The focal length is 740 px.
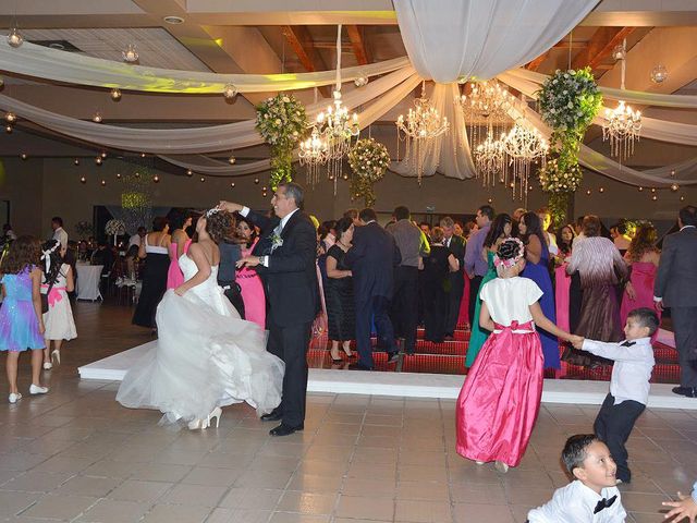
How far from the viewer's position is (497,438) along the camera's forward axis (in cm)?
457

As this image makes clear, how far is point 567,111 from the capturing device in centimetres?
744

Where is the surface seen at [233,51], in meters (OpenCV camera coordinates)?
(-1.47, -2.68, 9.41)

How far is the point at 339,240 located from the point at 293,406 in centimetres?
311

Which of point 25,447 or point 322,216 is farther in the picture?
point 322,216

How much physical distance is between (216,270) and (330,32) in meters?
5.27

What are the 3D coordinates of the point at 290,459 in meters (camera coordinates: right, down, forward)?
(-0.37, 1.26, 4.68)

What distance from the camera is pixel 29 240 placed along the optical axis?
609 cm

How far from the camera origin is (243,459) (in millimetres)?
4656

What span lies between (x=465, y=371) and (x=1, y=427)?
4689 mm

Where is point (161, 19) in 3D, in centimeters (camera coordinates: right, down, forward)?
(-199, -258, 784)

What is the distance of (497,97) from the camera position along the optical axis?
918 cm

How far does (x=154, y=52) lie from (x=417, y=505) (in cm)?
811

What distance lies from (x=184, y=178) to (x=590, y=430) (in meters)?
19.7

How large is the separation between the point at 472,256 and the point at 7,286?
4.94m

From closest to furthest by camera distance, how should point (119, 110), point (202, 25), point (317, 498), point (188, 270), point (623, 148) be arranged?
1. point (317, 498)
2. point (188, 270)
3. point (202, 25)
4. point (119, 110)
5. point (623, 148)

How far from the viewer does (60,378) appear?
6.95 m

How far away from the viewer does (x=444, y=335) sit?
971 centimetres

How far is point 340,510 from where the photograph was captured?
385 centimetres

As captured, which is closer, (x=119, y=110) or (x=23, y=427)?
(x=23, y=427)

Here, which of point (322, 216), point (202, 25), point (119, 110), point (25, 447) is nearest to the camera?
point (25, 447)

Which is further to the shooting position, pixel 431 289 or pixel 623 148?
pixel 623 148

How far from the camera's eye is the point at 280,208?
5.40 metres
